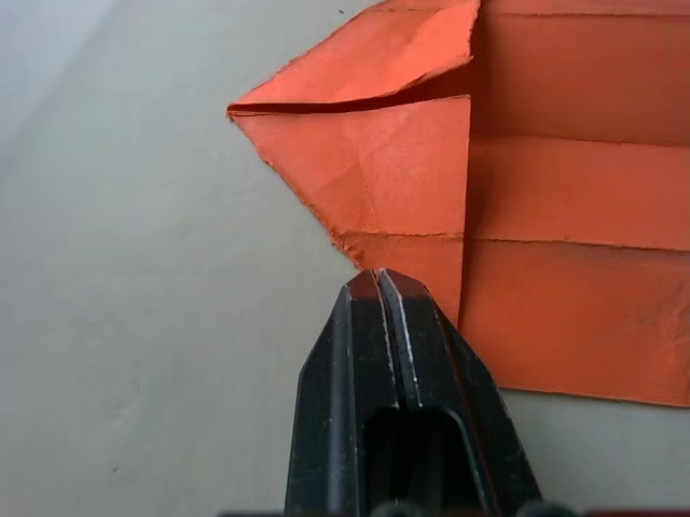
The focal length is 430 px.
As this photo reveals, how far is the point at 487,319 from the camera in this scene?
97mm

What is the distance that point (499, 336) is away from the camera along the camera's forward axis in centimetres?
9.5

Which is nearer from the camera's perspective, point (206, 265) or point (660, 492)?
point (660, 492)

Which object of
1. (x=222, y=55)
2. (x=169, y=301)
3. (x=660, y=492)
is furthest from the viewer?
(x=222, y=55)

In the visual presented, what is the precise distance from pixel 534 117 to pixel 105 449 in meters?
0.135

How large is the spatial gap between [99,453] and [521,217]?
0.112 metres

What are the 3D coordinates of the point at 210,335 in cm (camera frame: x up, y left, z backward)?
(-1.9, 3.3, -10.3)

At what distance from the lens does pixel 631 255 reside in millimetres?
99

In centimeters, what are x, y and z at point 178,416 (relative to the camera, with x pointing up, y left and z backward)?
(-3.6, 3.8, -9.5)

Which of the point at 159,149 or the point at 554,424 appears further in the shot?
the point at 159,149

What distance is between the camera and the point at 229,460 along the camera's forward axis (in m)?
0.090

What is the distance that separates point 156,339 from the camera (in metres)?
0.102

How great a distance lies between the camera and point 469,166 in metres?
0.113

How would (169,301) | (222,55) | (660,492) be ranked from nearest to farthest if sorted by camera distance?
1. (660,492)
2. (169,301)
3. (222,55)

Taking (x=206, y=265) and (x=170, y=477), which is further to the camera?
(x=206, y=265)

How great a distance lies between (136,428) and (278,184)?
69 mm

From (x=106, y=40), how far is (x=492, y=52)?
0.127 m

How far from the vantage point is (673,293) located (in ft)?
0.309

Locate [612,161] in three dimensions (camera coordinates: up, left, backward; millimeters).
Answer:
(26, -72, -113)

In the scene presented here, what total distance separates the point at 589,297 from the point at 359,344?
2.44 inches

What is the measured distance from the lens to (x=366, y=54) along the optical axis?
0.131 m

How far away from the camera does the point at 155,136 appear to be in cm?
12.7

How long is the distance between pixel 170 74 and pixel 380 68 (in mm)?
68
